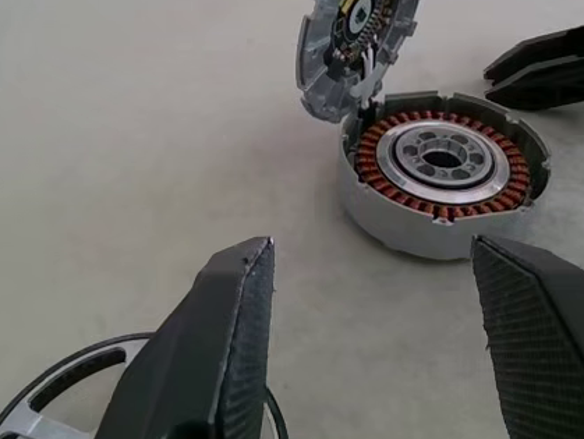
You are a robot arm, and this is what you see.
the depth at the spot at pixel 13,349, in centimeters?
Approximately 19.7 centimeters
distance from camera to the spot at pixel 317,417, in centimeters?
Approximately 18.1 centimeters
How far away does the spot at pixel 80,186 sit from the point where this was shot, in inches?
Approximately 10.1 inches
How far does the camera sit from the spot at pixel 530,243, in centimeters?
Approximately 23.6 centimeters
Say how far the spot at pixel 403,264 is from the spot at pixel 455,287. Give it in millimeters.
Approximately 23 millimeters
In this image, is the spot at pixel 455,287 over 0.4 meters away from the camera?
No
